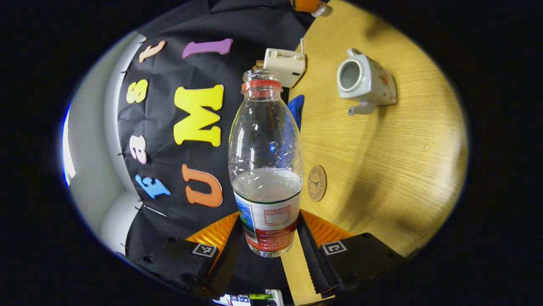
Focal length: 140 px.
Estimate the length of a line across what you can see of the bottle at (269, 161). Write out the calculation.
Real size ≈ 5.4 cm
Edge pixels: (229, 165), (301, 159)
Size in pixels = sqrt((301 - 229)^2 + (165 - 159)^2) = 72 px
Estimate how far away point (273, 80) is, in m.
0.087
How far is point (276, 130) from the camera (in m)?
0.088
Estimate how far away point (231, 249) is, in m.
0.078
